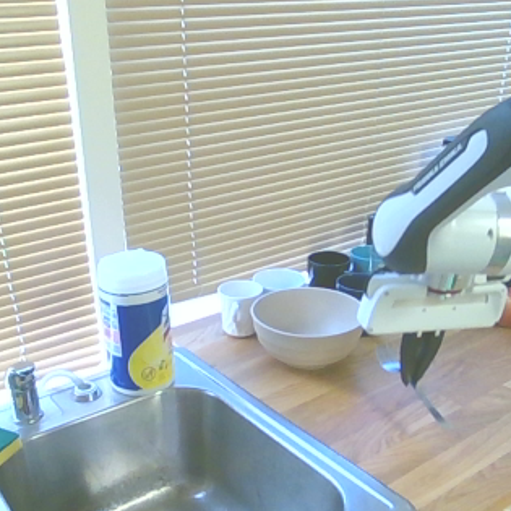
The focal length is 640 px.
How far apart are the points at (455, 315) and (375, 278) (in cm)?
13.1
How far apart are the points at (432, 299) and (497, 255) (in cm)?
16.8
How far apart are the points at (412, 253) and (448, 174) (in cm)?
10.3
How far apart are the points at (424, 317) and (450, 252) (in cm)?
19.3
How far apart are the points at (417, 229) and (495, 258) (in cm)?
10.4
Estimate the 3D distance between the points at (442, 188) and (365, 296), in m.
0.250
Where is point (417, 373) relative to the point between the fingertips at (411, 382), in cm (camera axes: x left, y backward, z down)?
-0.2, 2.0, -1.4
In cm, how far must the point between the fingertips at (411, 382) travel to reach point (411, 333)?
9.5
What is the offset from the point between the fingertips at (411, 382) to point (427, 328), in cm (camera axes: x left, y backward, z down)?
0.3, 6.6, -8.1
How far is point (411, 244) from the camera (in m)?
0.668
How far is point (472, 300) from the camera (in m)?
0.855
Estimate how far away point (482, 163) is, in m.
0.555
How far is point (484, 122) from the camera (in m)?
0.556
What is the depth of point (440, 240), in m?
0.669
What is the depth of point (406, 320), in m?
0.849
